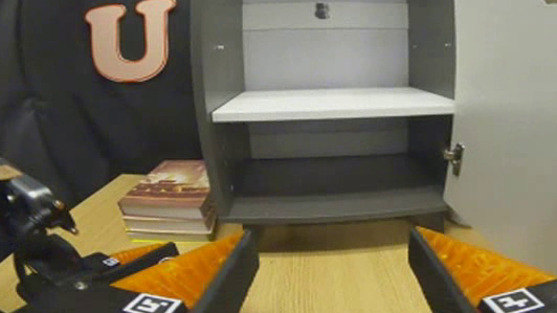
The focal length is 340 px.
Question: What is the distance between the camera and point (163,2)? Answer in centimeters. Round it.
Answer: Depth: 80 cm.

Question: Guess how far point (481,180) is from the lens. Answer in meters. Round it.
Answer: Approximately 0.38 m.

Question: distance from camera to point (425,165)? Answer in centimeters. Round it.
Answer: 66 cm.

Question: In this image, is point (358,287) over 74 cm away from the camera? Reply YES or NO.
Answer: NO

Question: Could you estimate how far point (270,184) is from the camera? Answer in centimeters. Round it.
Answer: Estimated at 67 cm.

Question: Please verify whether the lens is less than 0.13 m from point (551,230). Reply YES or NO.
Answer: NO

